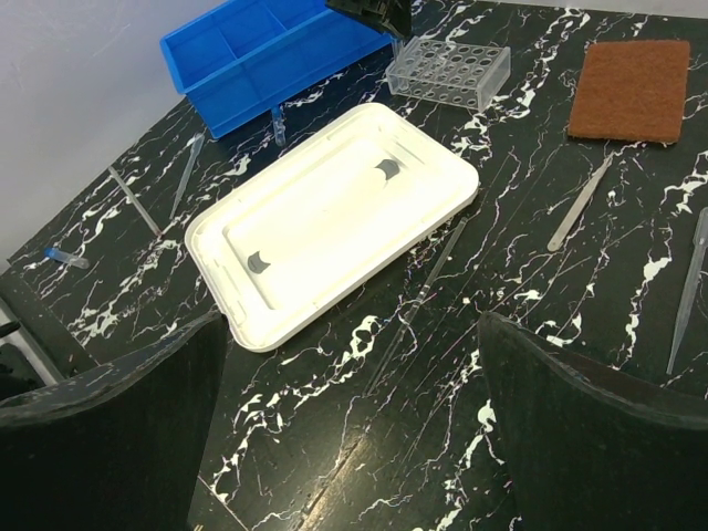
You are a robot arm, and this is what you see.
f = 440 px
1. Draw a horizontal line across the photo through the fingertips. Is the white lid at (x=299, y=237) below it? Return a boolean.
False.
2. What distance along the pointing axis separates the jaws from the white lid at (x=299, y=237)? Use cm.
I'd say 25.6 cm.
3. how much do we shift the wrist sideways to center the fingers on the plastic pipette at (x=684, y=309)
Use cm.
25.5 cm to the right, roughly.
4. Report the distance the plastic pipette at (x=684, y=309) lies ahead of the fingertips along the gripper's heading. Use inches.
I'd say 4.3 in.
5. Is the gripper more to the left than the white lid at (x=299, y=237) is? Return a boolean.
False
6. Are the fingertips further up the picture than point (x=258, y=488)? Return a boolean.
True.
